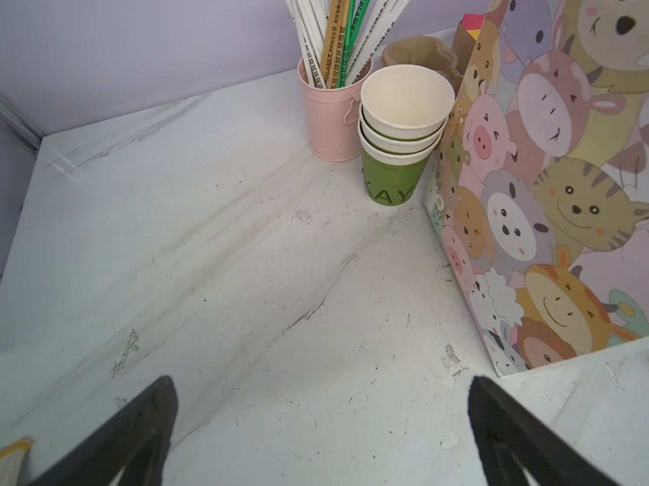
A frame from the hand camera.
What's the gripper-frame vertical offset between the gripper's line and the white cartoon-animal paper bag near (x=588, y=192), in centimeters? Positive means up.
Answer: 4
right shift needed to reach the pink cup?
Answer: Yes.
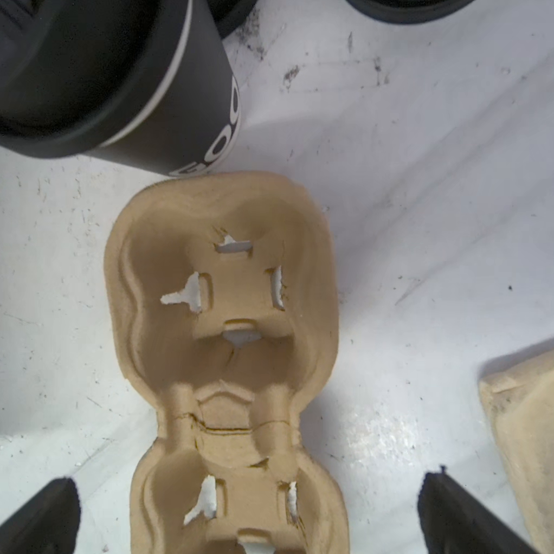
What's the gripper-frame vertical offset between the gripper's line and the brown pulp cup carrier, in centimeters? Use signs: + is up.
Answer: 1
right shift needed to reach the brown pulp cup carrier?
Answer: No.
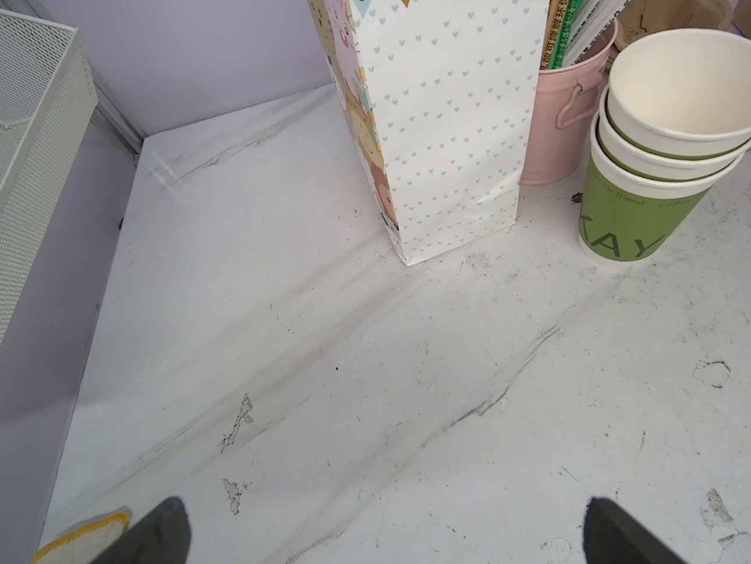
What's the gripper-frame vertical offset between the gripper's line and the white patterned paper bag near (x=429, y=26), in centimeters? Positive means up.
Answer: 11
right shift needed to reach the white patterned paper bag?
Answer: Yes.
